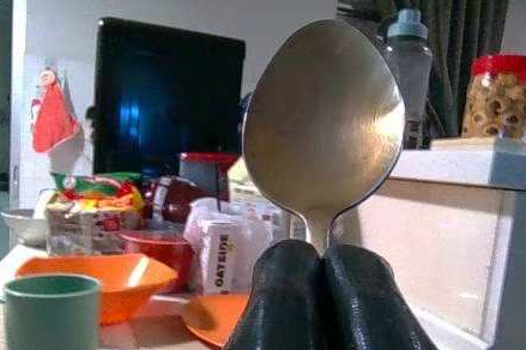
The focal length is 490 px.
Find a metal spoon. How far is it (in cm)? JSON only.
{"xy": [325, 115], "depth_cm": 13.2}
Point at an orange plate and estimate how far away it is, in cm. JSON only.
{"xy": [130, 289], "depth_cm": 53.1}
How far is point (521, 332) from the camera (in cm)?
50.2
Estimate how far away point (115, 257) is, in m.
0.68
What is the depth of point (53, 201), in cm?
76.6
